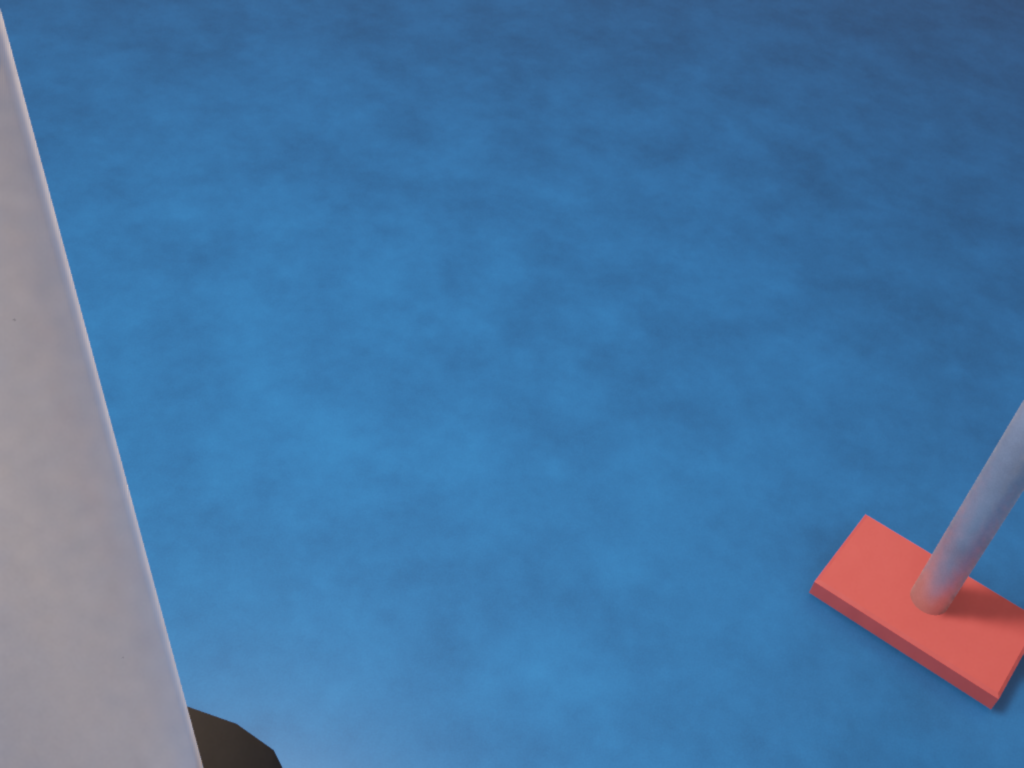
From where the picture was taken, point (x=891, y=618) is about twenty-eight inches away.
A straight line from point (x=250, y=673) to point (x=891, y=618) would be fourteen inches long.
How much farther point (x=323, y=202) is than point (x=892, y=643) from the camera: ten inches.
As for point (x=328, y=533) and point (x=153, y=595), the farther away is point (x=328, y=533).
